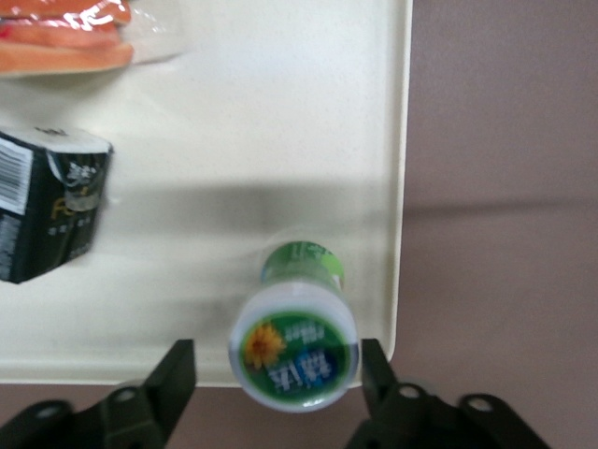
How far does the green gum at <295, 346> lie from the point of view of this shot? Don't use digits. Fifteen centimetres.
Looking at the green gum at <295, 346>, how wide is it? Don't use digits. Five centimetres.
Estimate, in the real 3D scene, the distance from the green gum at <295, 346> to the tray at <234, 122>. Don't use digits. Thirteen centimetres.
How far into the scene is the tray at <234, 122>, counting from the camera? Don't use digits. Twenty centimetres.
